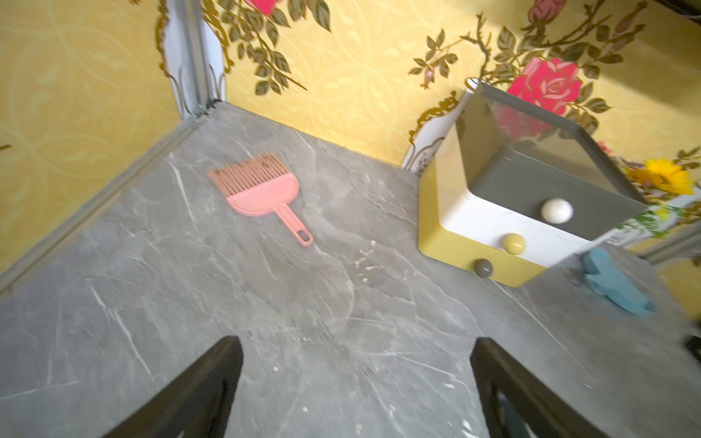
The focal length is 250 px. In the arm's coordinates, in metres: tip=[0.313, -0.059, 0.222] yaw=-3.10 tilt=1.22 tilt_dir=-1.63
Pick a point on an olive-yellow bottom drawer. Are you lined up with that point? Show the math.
Olive-yellow bottom drawer: at (444, 245)
Where the gripper would land if lowered vertically: (294, 411)
Gap right in the picture ≈ 0.211 m
Gap up in the picture ≈ 0.208 m
Picture right, in the arm's axes = (cos(yaw), sin(yaw)) = (cos(-3.10), sin(-3.10)) = (-0.999, -0.042)
Picture up, in the arm's axes = (-sin(yaw), cos(yaw)) = (0.042, -0.999)
Move = gap right × picture right + gap up × picture up = 0.211 × (-0.999, -0.042) + 0.208 × (0.042, -0.999) = (-0.202, -0.217) m
New position = tip + move = (0.313, -0.059) + (-0.202, -0.217) = (0.111, -0.276) m
Length of the move = √((-0.202)² + (-0.217)²) = 0.296 m
Lined up (within 0.02 m)? 0.296 ≥ 0.02, so no
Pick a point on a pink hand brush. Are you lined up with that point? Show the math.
Pink hand brush: at (259, 186)
Where the gripper would land if lowered vertically: (294, 411)
Gap right in the picture ≈ -0.104 m
Gap up in the picture ≈ 0.287 m
Picture right, in the arm's axes = (cos(yaw), sin(yaw)) = (cos(-3.10), sin(-3.10)) = (-0.999, -0.042)
Picture up, in the arm's axes = (-sin(yaw), cos(yaw)) = (0.042, -0.999)
Move = gap right × picture right + gap up × picture up = -0.104 × (-0.999, -0.042) + 0.287 × (0.042, -0.999) = (0.116, -0.282) m
New position = tip + move = (0.313, -0.059) + (0.116, -0.282) = (0.429, -0.341) m
Length of the move = √(0.116² + (-0.282)²) = 0.305 m
Lined up (within 0.02 m)? 0.305 ≥ 0.02, so no
